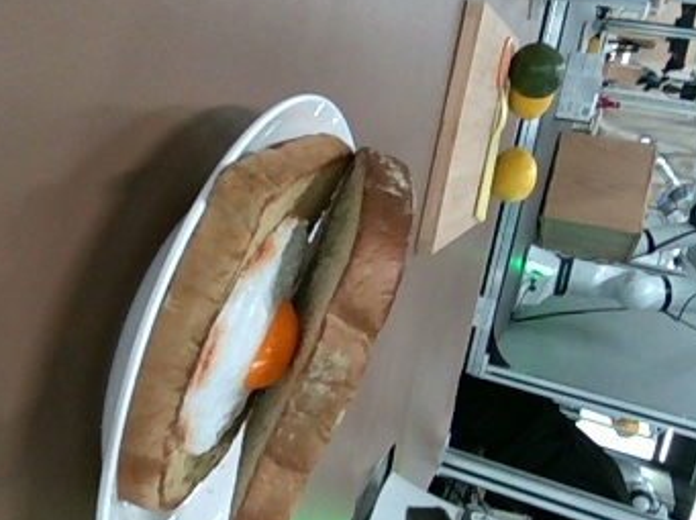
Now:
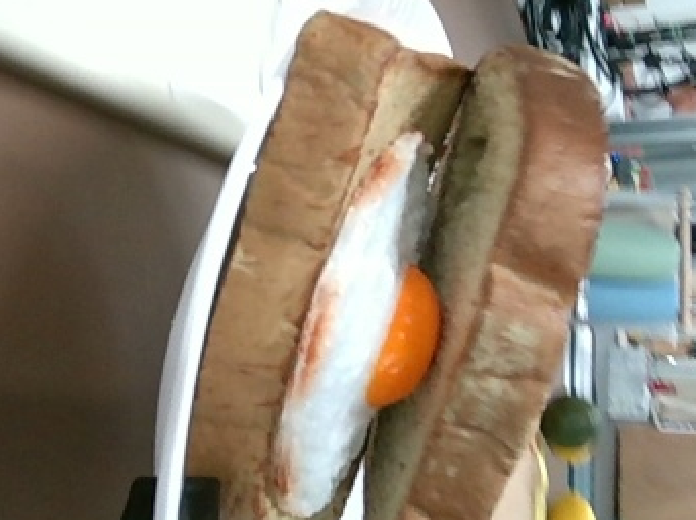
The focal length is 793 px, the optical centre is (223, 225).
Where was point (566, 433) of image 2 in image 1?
[530, 85]
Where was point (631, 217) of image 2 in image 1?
out of view
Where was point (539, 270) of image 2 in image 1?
moved
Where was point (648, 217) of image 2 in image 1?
out of view
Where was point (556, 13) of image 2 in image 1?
out of view
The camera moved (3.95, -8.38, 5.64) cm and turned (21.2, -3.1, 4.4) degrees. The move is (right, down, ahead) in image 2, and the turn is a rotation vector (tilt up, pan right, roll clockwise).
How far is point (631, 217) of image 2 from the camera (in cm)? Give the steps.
Match in image 1: out of view, so can't triangulate
Estimated depth ≈ 102.0 cm
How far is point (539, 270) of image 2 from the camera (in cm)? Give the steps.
Match in image 1: it moved, so can't triangulate
Estimated depth ≈ 15.7 cm
